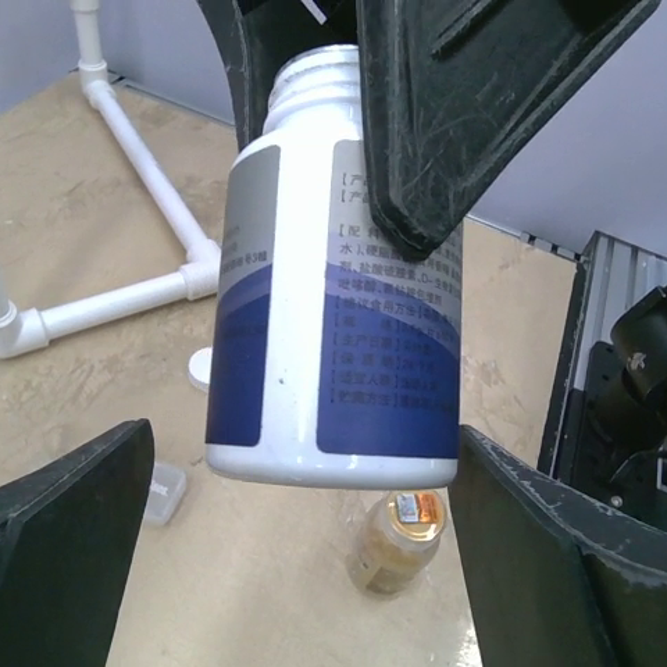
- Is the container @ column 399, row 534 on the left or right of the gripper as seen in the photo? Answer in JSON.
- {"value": "right"}
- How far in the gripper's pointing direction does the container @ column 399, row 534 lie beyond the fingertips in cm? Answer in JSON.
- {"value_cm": 7.1}
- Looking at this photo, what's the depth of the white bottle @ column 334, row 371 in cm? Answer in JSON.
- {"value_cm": 10.1}
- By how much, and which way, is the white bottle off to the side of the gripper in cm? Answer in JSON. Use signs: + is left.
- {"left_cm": -0.8}
